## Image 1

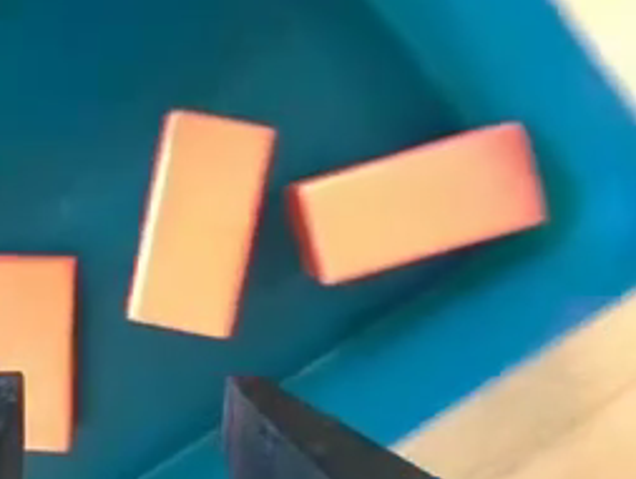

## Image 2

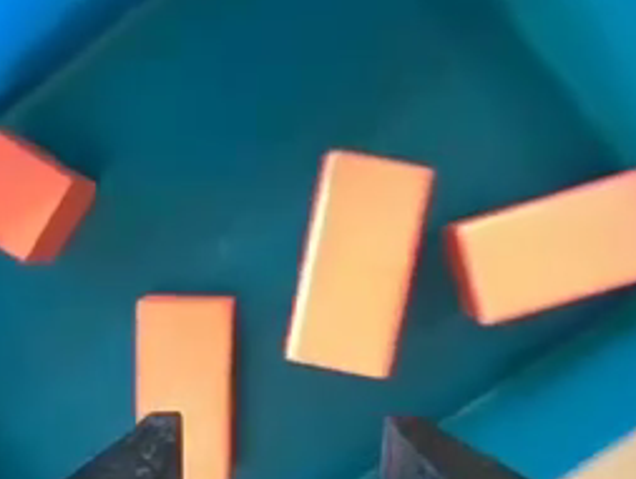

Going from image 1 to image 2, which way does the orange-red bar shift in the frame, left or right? Right
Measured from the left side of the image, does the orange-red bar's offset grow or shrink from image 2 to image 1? Shrink
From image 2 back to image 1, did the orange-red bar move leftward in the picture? Yes
